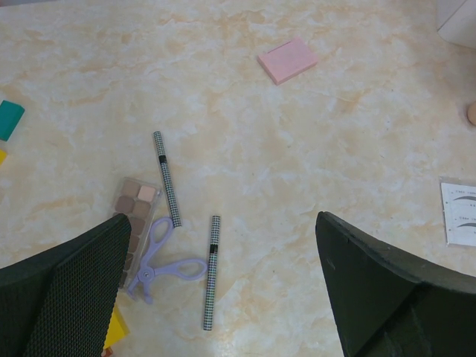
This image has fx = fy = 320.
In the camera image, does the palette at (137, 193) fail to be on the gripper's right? Yes.
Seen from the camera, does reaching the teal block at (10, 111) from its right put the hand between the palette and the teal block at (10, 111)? Yes.
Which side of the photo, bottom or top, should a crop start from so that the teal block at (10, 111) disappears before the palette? Top.
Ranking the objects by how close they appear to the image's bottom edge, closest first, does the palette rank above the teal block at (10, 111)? Yes.
